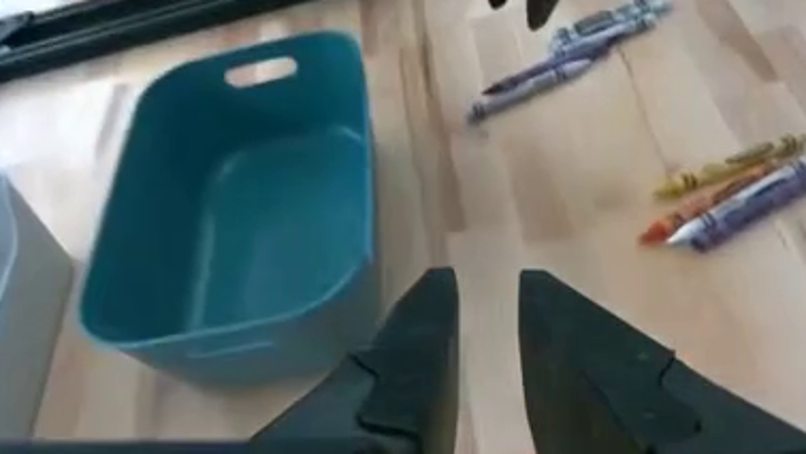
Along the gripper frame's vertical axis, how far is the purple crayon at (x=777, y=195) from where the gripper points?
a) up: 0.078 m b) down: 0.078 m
b
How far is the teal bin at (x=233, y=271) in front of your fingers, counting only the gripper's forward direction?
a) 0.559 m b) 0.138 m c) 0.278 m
c
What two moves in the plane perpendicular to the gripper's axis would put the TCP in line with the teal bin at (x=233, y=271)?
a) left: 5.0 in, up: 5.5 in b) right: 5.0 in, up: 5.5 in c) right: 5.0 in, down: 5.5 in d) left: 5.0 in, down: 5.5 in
d
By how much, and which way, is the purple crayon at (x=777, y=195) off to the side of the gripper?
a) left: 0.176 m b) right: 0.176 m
b
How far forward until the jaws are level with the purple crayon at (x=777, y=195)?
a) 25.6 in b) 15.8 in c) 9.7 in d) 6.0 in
c
